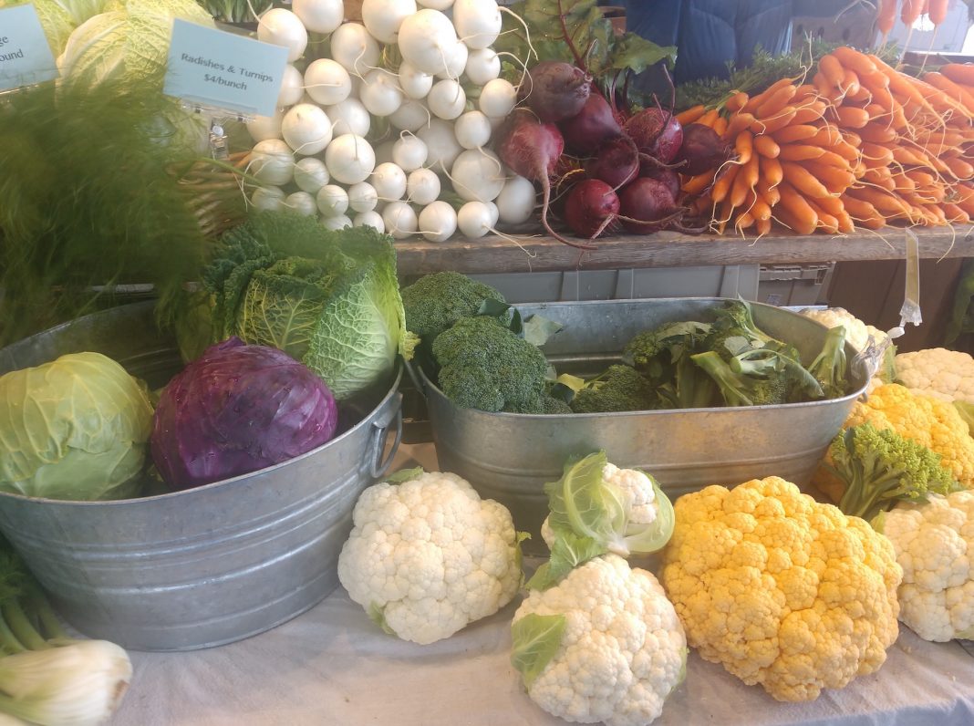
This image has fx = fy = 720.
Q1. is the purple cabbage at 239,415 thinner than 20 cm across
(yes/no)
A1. yes

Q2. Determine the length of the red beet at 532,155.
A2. 18.4 cm

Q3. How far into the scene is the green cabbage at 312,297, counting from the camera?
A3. 70.0 cm

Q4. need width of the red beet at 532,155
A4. 7.6 cm

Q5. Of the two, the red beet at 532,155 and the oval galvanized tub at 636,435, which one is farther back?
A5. the red beet

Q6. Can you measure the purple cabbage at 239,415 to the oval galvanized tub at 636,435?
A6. 38.0 cm

